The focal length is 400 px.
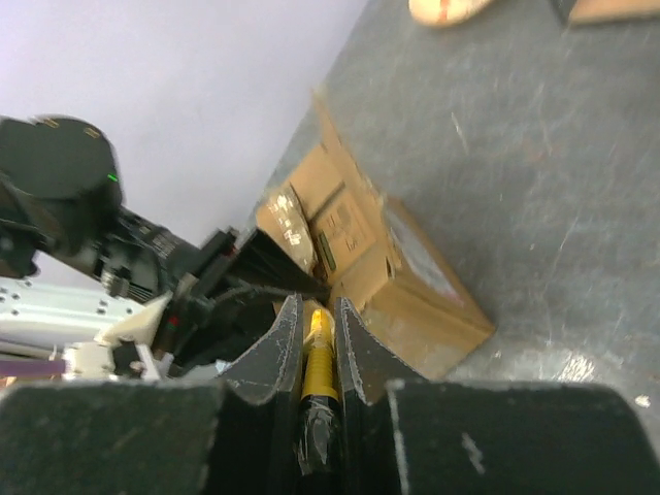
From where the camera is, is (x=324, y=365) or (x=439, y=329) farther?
(x=439, y=329)

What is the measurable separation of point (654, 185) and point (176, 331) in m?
0.359

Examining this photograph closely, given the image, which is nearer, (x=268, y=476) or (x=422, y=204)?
(x=268, y=476)

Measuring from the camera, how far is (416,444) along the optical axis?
0.031 m

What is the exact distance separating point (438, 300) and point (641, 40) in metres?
0.293

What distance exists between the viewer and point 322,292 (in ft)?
1.073

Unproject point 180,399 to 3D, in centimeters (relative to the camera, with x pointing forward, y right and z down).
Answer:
(3.4, -1.2, 1.3)

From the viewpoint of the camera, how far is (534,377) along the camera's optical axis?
12.12 inches

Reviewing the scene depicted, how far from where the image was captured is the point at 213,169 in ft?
2.549

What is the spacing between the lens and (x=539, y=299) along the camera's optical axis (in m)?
0.327

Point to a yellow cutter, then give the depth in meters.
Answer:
(317, 348), 0.108 meters

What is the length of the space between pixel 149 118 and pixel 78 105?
0.104 m

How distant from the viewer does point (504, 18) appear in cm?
47.1

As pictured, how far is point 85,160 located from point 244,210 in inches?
24.07

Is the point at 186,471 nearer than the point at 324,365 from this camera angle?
Yes

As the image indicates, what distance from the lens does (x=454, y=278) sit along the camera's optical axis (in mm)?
375

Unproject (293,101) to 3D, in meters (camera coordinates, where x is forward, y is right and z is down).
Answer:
(0.807, -0.070, -0.295)

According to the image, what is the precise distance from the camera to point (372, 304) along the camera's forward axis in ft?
0.884
